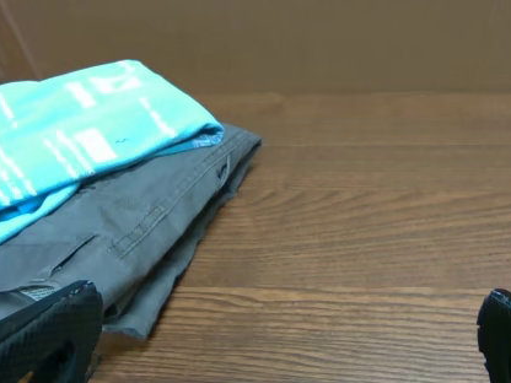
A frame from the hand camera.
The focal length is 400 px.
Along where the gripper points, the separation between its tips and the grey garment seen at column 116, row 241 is 13.3 cm.
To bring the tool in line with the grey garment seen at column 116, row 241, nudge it left.
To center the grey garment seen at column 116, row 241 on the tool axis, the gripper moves 11.2 cm to the left and 8.3 cm down.
